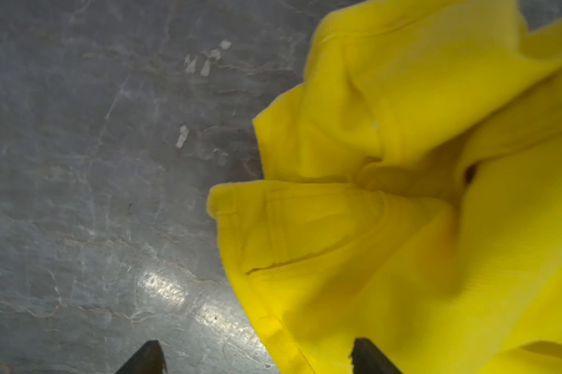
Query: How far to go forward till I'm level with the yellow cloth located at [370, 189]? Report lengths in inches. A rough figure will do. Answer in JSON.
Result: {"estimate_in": 3}
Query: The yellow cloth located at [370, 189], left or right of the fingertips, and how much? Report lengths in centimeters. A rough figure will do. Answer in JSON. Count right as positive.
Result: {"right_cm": 7}
